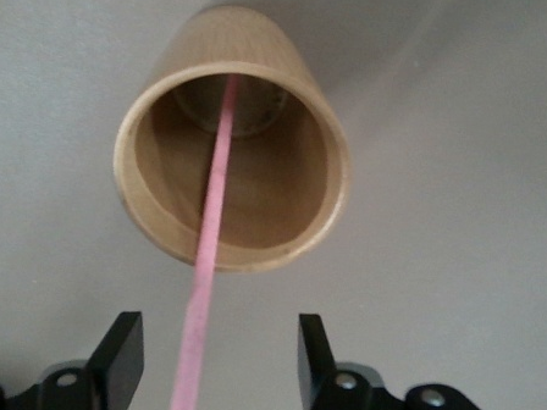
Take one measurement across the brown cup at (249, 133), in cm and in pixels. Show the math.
Actual span ≈ 7.7 cm
Opposite edges: (127, 209), (320, 90)
Span in pixels = √((320 − 127)² + (209 − 90)²) = 227 px
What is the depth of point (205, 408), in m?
0.402
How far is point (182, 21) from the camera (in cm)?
26.2
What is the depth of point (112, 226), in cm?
31.9
